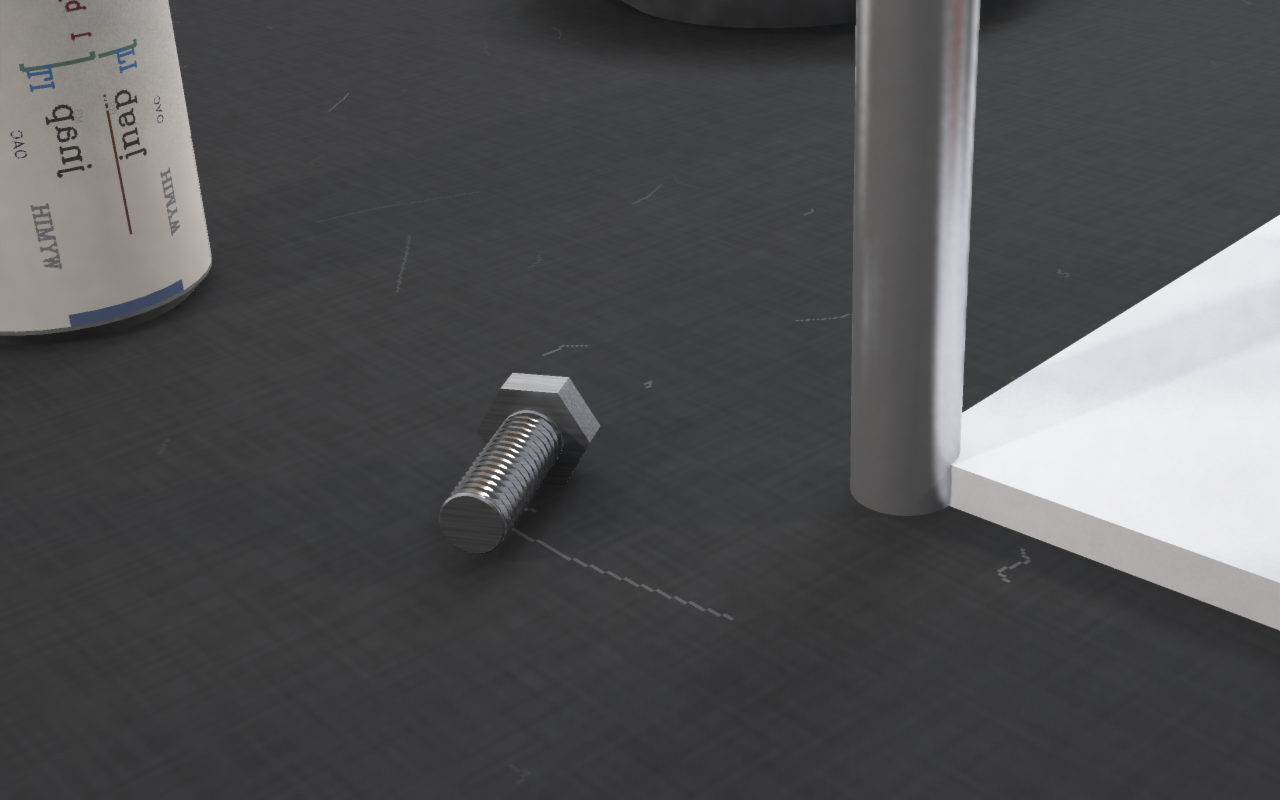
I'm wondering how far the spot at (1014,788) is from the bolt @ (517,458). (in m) 0.103
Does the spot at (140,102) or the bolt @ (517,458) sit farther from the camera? spot at (140,102)
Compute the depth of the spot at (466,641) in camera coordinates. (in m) 0.261
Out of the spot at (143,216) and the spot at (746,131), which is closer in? spot at (143,216)
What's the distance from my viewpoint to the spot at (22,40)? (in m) 0.341
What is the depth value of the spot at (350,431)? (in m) 0.327
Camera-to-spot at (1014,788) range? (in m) 0.224
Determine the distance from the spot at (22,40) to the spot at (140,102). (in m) 0.029
